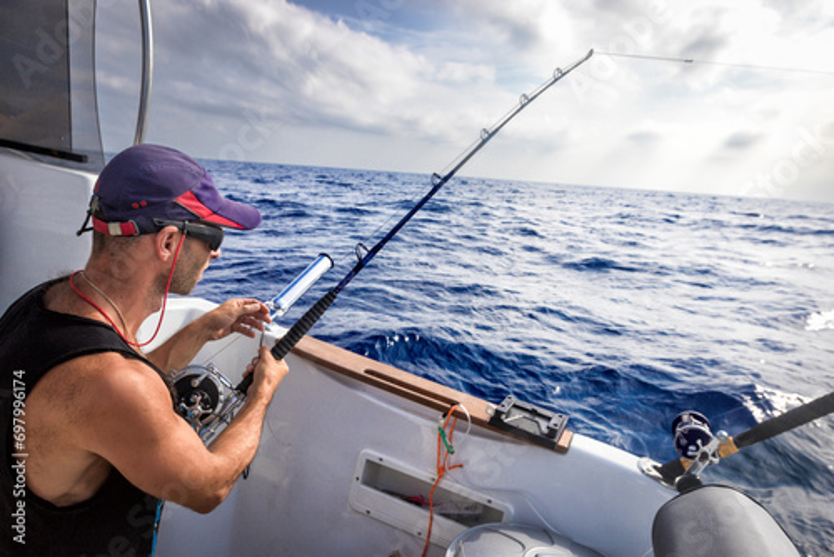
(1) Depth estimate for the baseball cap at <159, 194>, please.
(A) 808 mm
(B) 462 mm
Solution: A
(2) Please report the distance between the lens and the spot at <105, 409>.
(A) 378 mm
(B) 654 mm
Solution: B
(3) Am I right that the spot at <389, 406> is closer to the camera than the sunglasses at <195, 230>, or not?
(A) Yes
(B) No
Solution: B
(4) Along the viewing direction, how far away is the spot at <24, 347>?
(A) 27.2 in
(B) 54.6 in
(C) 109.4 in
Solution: A
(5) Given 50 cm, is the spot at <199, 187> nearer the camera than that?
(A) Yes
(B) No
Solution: B
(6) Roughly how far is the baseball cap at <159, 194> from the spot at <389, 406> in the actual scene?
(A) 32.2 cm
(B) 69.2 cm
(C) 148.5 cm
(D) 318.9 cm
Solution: B
